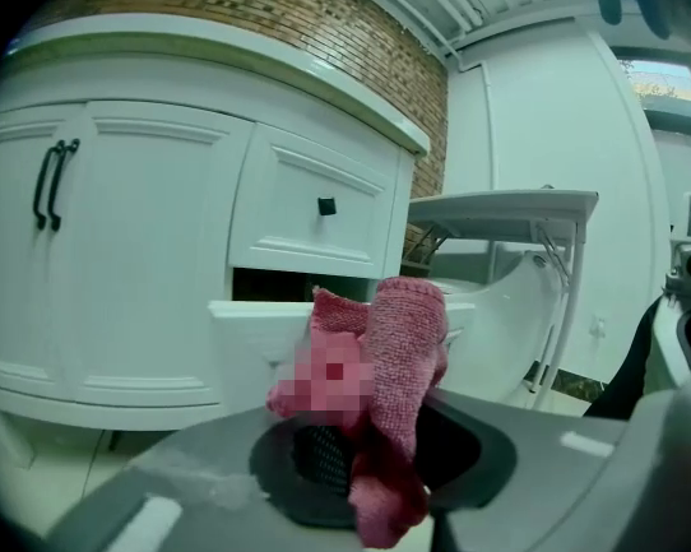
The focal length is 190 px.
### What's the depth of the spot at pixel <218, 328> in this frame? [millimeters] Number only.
82

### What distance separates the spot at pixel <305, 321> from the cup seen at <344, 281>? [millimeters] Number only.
cup not found

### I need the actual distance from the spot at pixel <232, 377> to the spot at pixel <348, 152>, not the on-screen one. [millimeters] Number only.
384

